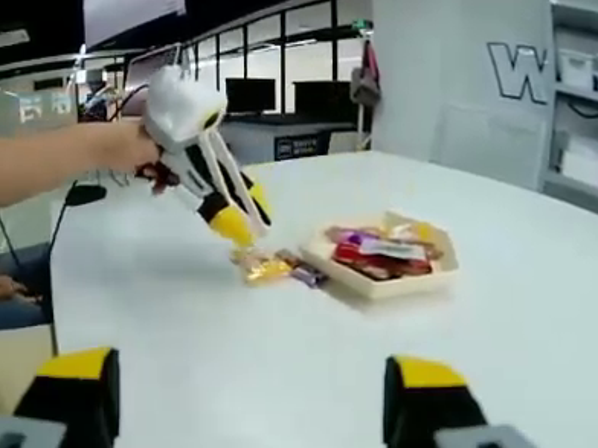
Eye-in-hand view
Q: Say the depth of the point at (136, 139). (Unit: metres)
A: About 0.306 m
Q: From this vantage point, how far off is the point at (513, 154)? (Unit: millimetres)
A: About 1980 mm
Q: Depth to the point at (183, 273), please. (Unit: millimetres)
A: About 357 mm
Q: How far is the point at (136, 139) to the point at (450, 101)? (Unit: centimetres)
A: About 249.6 cm
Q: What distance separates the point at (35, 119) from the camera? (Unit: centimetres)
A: About 351.7 cm
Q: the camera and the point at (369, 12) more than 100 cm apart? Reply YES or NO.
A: YES
